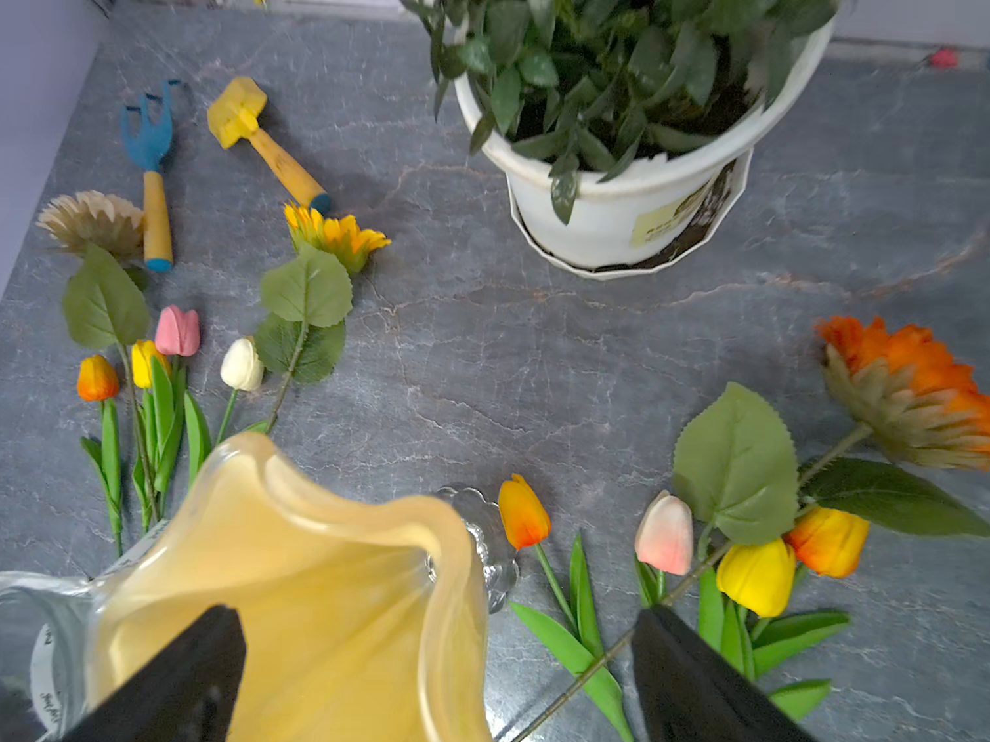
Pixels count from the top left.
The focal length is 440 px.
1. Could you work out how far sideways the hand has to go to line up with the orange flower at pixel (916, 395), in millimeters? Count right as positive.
+240
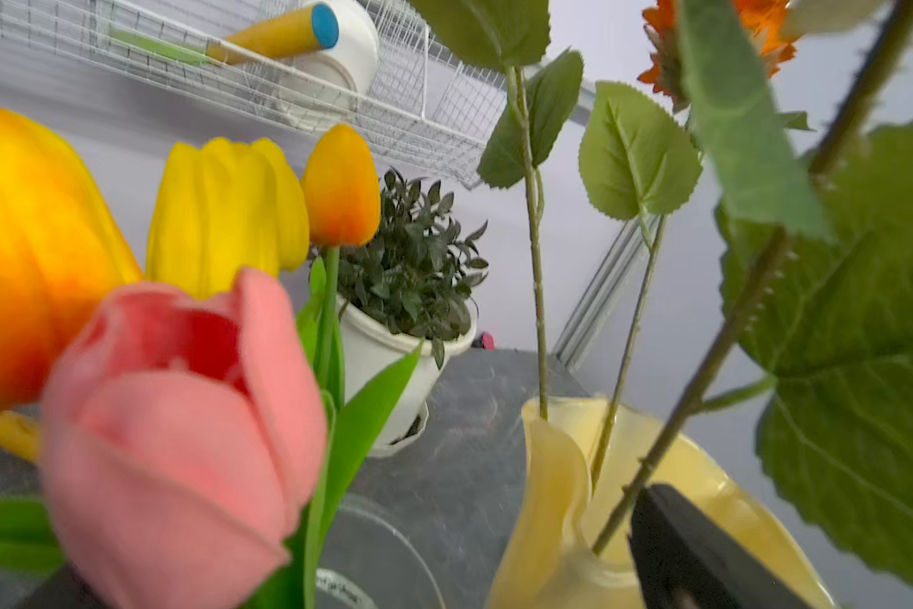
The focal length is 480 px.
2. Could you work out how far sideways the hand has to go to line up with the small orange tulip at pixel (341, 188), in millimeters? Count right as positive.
-22
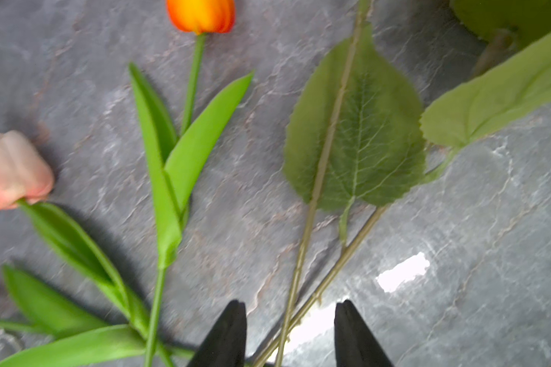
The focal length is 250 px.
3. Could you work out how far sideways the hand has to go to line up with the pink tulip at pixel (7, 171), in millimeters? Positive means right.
-162
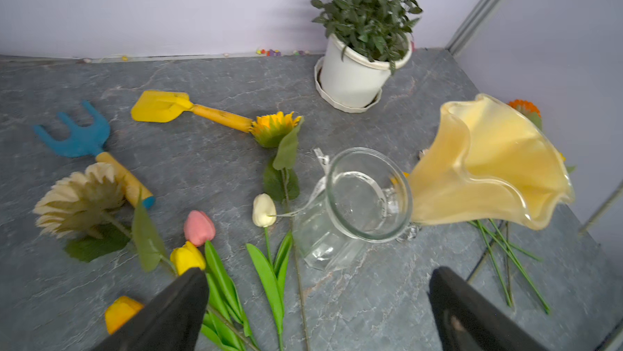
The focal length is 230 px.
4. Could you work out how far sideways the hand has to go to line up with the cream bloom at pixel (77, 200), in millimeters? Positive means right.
-266
